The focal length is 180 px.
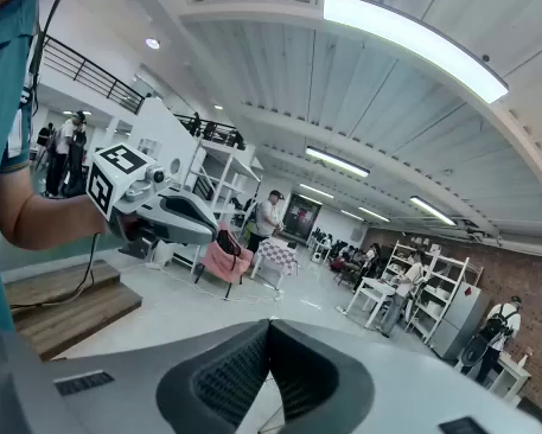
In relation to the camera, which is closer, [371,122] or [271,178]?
[371,122]

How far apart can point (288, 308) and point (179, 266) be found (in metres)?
2.12

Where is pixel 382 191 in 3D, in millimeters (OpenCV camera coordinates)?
(3485, -841, 5062)

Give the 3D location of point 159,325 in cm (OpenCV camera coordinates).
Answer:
(-118.9, 113.3, 150.6)

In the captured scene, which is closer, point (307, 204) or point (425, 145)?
point (425, 145)

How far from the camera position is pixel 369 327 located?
10.288 ft

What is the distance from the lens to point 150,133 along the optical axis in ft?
22.28

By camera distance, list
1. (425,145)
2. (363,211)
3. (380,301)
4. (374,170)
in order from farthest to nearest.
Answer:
(363,211) → (374,170) → (380,301) → (425,145)

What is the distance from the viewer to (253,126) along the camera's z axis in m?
4.28

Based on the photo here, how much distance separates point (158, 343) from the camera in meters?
1.28

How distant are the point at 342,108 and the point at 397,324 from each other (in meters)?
5.25

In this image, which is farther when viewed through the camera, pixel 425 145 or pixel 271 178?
pixel 271 178

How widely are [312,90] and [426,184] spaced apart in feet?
9.50

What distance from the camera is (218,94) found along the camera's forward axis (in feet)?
9.84

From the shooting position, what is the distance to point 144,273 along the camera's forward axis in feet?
7.32

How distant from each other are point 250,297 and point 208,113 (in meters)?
10.18

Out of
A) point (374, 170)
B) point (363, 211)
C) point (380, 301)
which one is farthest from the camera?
point (363, 211)

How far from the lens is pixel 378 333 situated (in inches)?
116.86

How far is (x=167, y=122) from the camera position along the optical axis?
6.92m

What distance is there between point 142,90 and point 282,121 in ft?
29.66

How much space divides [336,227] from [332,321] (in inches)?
189.11

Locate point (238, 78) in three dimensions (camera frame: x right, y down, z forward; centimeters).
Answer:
(-53.7, -235.9, 262.4)

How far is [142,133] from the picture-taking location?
678.5 centimetres
